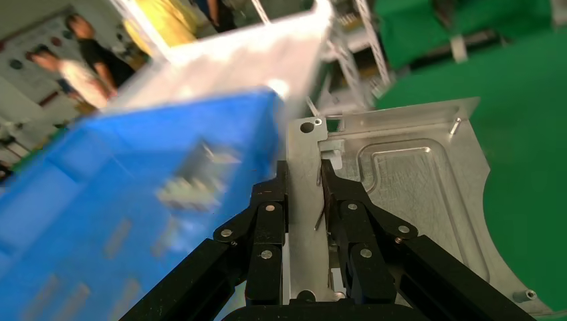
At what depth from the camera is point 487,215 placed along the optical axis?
43.2 cm

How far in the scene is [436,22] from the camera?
1206mm

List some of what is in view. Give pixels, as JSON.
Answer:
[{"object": "silver sheet-metal bracket", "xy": [408, 180]}]

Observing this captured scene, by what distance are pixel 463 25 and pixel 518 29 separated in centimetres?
27.9

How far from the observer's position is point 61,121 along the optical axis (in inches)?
154.29

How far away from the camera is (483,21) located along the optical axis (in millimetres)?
1164

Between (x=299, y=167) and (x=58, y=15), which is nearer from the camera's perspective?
(x=299, y=167)

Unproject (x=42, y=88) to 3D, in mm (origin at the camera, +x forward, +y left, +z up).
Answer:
(3866, 3246, 1015)

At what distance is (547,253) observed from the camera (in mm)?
366

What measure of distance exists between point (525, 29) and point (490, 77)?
2.979 ft

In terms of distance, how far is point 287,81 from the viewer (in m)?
0.50

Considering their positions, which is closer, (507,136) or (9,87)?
(507,136)

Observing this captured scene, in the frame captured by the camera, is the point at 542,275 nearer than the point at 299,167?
No

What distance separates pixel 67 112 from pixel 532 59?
489.0cm

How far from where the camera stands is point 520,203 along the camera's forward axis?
421 mm

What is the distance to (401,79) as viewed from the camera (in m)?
0.77

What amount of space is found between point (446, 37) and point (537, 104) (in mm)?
859

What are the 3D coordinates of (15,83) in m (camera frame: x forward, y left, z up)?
(3.726, 3.477, 1.037)
